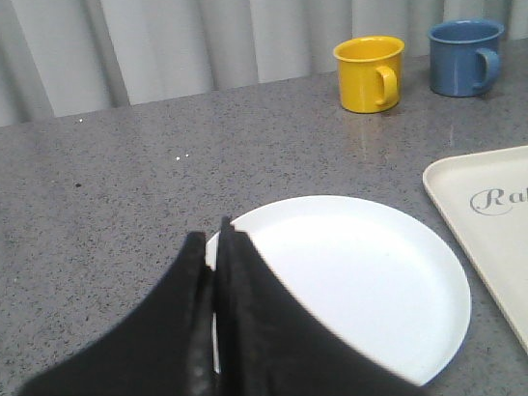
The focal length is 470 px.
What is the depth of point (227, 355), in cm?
9.0
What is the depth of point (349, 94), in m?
0.565
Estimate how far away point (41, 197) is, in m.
0.532
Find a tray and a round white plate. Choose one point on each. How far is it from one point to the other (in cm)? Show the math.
Tray: pixel (477, 190), depth: about 40.2 cm
Round white plate: pixel (370, 270), depth: about 35.1 cm
Gap in the image plane: about 12.0 cm
Depth gap = 40.2 - 35.1 = 5.1 cm
Total distance = sqrt(gap in the image plane^2 + depth gap^2) = sqrt(12.0^2 + 5.1^2) = 13.0 cm
